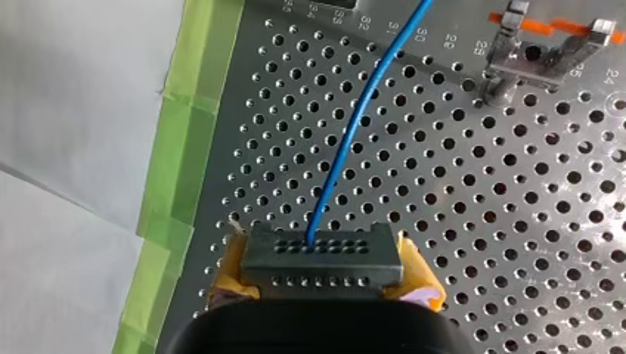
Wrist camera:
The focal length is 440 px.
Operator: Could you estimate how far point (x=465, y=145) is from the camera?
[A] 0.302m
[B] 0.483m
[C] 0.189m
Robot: A
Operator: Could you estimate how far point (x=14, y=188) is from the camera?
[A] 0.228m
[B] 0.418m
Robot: B
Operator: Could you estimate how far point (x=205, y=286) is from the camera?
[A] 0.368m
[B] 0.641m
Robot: A
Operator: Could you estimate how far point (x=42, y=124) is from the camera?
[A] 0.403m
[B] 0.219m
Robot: A
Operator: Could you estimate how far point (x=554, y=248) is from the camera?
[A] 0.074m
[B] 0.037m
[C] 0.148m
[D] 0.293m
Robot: D
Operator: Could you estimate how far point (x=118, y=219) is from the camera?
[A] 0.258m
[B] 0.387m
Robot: B
